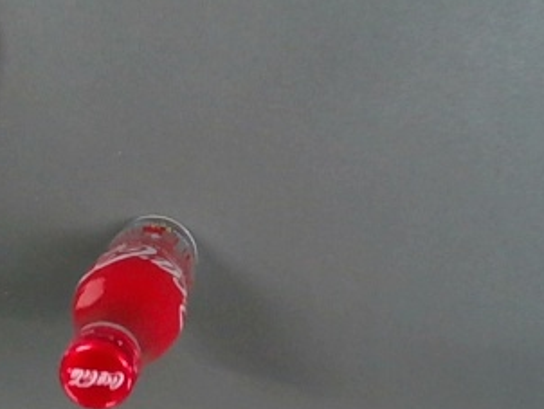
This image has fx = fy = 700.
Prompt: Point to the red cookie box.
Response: I can't spot any red cookie box.

Prompt: Compared with point 141,258, is point 209,148 closer to the camera? True or false?
Response: False

